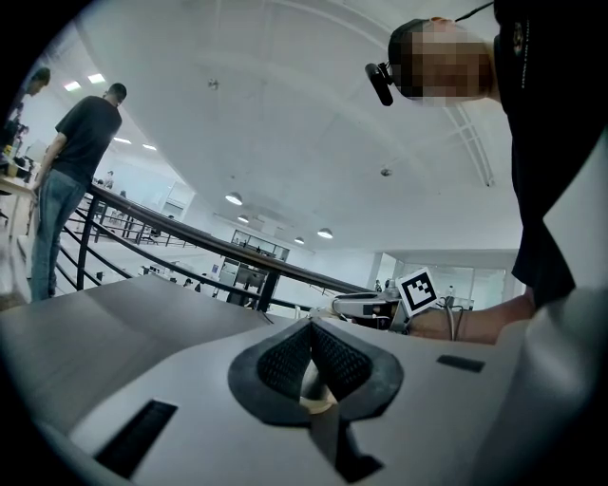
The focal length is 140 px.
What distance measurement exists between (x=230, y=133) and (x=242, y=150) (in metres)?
0.555

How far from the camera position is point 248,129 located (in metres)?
2.468

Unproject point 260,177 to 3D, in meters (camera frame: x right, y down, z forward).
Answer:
(-1.392, -2.089, 4.091)

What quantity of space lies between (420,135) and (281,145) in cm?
272.9

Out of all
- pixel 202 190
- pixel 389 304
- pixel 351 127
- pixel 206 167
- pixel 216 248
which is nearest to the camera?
pixel 389 304

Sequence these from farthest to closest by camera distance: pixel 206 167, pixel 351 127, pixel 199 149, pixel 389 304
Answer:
pixel 206 167 → pixel 199 149 → pixel 351 127 → pixel 389 304

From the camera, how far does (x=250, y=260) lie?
0.754m

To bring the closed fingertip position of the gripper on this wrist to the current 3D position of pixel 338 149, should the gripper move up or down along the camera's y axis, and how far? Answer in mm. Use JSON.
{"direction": "up", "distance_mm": 2018}

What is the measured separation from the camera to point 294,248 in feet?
23.488

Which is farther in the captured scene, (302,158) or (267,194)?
(267,194)

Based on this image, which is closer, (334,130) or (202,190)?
(334,130)

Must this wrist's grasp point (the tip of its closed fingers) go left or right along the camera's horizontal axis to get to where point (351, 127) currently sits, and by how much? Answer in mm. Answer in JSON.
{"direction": "right", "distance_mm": 778}

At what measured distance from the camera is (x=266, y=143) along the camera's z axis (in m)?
2.831

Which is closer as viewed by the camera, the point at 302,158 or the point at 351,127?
the point at 351,127

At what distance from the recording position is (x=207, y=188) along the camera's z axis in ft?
14.569

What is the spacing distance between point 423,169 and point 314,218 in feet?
12.779

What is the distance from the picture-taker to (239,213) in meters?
6.222

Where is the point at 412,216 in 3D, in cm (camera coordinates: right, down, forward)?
(256.0, -68.8, 295.7)

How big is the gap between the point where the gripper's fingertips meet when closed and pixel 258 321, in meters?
0.564

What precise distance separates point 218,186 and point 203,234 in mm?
5252

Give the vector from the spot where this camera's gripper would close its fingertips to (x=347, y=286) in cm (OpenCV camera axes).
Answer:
(28.2, 23.4, 86.0)

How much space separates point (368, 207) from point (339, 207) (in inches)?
34.91

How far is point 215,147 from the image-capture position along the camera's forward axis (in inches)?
116.31

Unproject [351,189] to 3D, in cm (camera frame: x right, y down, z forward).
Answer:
(118.5, -148.1, 355.0)

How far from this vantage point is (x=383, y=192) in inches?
126.20

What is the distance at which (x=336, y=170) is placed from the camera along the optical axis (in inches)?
122.52

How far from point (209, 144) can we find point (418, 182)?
502.9 centimetres
